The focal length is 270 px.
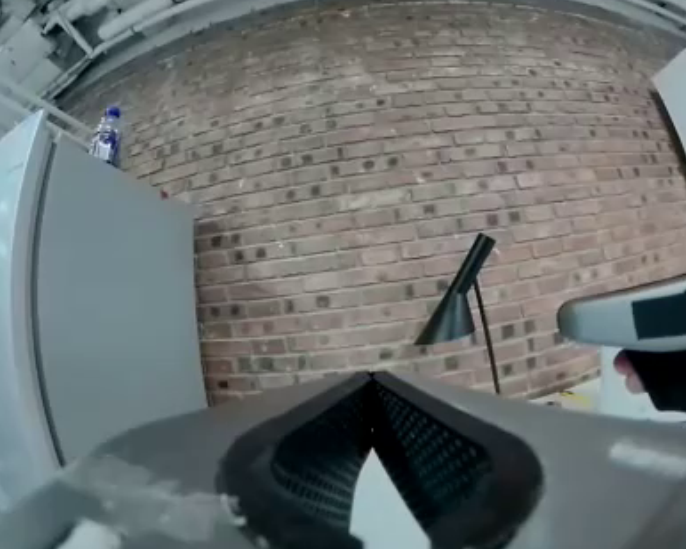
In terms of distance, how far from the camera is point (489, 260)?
725mm

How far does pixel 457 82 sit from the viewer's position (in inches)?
29.47

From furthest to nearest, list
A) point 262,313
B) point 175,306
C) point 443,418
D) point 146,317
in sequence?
point 262,313, point 175,306, point 146,317, point 443,418

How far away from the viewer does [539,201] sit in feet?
2.31

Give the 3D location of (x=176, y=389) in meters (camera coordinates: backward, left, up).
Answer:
(-0.634, 0.433, -0.311)

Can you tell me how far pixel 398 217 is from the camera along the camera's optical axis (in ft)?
2.50

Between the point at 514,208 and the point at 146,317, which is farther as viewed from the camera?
the point at 514,208

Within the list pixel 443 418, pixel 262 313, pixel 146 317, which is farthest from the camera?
pixel 262 313

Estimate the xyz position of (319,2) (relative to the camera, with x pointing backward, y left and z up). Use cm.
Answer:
(-83.6, 13.0, 119.6)

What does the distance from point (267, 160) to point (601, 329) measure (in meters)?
0.91

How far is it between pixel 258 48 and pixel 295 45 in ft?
0.55

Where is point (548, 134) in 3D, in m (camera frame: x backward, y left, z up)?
(-0.701, -0.715, 0.472)

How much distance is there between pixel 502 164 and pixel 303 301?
75.8 cm

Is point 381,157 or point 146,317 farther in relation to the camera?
point 381,157

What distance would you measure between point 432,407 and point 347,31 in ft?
4.08

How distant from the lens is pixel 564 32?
26.96 inches

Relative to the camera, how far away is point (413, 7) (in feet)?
2.56

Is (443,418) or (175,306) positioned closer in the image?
(443,418)

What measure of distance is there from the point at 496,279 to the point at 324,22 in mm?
1198

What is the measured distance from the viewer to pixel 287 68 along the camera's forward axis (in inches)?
32.82

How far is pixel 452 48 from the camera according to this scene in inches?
29.67

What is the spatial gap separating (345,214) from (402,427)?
0.73 meters

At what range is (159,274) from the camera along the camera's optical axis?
0.62m
